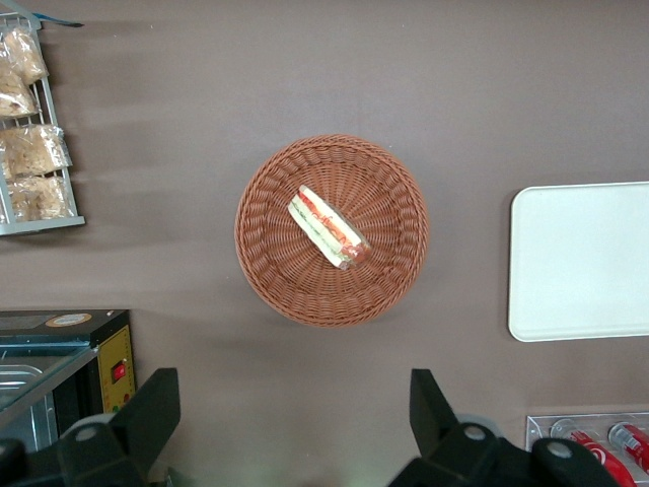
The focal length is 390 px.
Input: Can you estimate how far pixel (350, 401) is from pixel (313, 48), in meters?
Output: 0.566 meters
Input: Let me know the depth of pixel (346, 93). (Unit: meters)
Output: 0.592 meters
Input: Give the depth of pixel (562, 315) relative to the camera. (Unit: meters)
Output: 0.648 meters
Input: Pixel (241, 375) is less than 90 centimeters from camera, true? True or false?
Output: True
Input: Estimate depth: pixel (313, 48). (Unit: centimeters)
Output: 58.1 centimeters
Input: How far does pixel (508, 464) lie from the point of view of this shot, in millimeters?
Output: 96 millimeters
